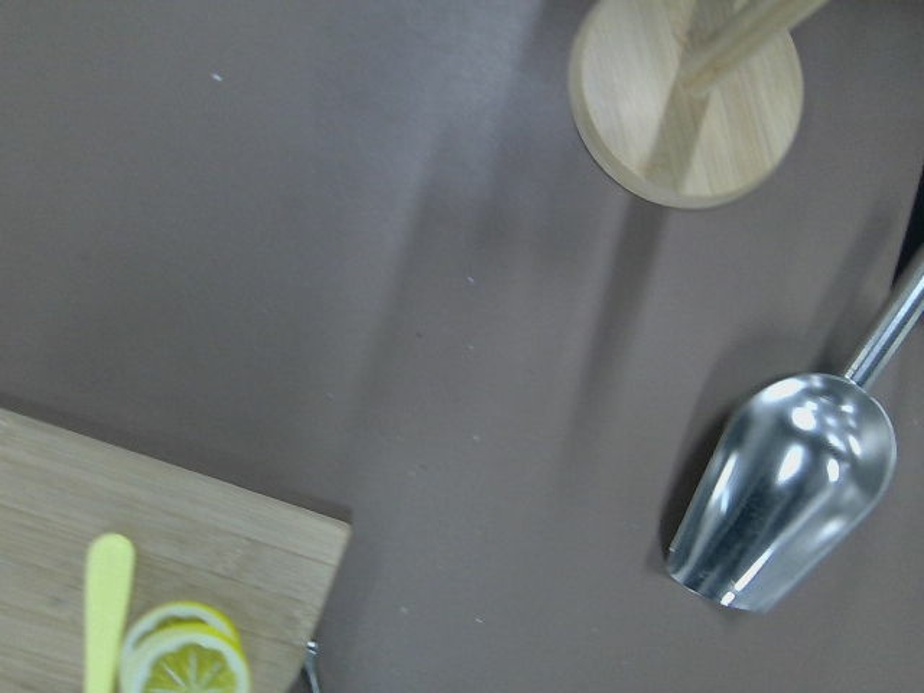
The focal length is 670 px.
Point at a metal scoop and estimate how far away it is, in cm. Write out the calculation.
Position in the image: (800, 468)
Endpoints: (769, 385), (879, 495)
Size in pixels = sqrt((879 - 769)**2 + (495 - 385)**2) = 156 px
True size ~ 9.0 cm
Depth = focal length * true size / size in pixels = 670 * 9.0 / 156 = 38.7 cm
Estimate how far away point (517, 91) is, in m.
0.40
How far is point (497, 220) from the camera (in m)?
0.39
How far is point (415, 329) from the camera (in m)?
0.38
